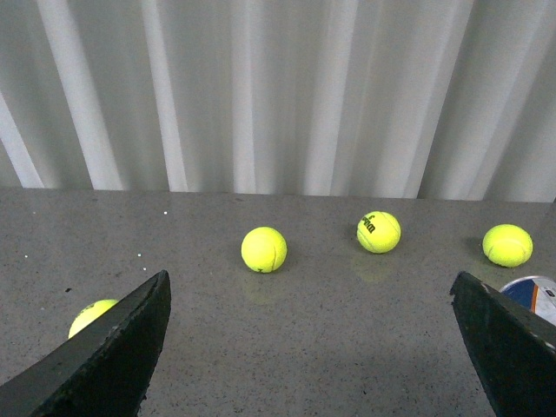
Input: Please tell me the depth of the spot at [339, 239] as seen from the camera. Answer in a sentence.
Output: That's 60.7 centimetres.
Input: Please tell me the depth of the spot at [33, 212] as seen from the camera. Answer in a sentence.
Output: That's 62.9 centimetres.
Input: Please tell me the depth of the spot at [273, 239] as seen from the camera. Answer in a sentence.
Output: That's 49.8 centimetres.
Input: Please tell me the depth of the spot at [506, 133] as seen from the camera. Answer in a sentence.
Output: That's 66.5 centimetres.
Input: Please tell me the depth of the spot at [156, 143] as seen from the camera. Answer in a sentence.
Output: That's 69.2 centimetres.
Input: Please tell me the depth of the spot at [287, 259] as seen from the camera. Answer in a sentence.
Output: That's 55.1 centimetres.
